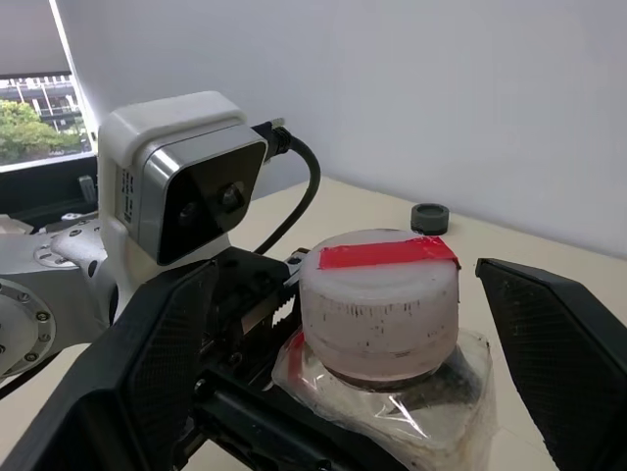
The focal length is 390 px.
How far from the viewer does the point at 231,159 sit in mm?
113

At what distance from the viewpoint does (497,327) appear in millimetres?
86

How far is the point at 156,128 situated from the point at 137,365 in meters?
0.065

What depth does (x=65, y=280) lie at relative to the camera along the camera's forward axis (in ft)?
0.560

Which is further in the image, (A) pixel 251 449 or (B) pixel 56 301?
(B) pixel 56 301

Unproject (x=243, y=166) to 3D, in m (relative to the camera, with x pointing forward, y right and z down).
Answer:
(0.120, -0.020, -0.022)

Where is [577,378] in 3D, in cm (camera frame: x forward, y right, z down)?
(6.6, 4.6, 2.4)

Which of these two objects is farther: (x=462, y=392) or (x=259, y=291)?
(x=259, y=291)

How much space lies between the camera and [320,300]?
8.7 cm

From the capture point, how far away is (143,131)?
0.326ft

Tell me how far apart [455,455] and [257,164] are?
97mm

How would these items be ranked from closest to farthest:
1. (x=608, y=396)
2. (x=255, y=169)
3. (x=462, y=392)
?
(x=608, y=396), (x=462, y=392), (x=255, y=169)

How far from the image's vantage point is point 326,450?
0.309ft

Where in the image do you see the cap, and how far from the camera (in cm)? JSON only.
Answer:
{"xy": [380, 295], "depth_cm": 8.2}

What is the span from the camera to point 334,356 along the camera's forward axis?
0.302ft

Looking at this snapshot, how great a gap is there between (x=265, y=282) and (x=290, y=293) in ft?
0.035

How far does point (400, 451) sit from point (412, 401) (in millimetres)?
11

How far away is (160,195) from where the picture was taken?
100 millimetres
